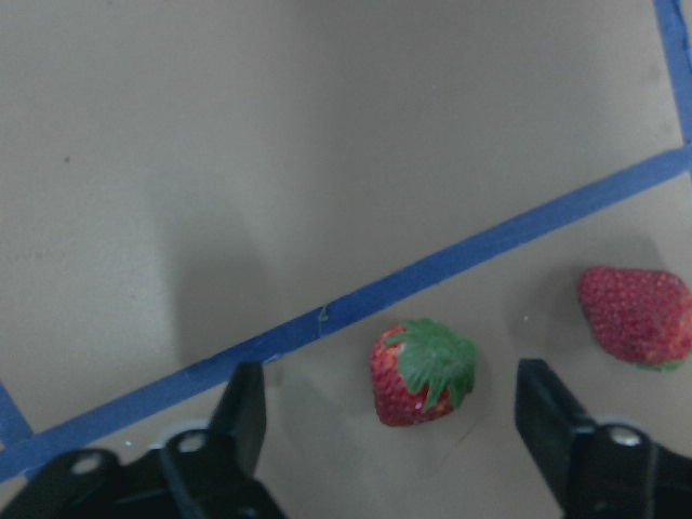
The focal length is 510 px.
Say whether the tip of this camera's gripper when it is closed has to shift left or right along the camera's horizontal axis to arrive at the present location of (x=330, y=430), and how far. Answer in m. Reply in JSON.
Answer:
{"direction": "left", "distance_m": 0.019}

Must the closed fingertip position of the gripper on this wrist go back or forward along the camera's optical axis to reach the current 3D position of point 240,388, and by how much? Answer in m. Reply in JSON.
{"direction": "back", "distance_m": 0.028}

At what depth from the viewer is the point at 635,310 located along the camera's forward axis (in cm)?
15.4

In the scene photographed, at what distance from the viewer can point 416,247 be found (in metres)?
0.16

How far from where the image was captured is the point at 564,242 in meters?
0.17

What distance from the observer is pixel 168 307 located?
15.1cm

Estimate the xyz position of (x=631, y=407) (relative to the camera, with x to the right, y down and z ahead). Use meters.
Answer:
(0.104, 0.056, 0.189)

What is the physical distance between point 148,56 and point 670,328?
16.8cm

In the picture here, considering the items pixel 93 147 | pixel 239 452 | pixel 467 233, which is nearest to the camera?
pixel 239 452

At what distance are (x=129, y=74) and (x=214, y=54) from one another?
0.92 inches

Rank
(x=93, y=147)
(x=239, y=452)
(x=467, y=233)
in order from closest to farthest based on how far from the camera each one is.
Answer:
(x=239, y=452) → (x=93, y=147) → (x=467, y=233)

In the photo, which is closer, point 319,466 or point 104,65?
point 104,65

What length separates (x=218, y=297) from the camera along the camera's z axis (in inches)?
6.04

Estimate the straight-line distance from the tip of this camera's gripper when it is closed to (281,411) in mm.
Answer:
37

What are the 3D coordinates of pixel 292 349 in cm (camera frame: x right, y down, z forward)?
(-2.0, 2.9, 16.1)

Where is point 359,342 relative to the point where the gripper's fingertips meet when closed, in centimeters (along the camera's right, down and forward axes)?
(-1.0, -1.1, 0.6)

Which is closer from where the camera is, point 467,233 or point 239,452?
point 239,452

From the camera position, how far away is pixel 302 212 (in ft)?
0.50

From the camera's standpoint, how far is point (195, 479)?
0.09 m

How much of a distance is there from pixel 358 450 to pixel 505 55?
0.14 meters

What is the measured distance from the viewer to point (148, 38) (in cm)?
13.6

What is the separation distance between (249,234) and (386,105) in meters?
0.06

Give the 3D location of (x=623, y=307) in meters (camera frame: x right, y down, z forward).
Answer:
(0.083, 0.015, 0.156)

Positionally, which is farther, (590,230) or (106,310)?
(590,230)

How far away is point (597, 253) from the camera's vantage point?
0.17 metres

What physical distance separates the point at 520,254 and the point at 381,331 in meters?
0.05
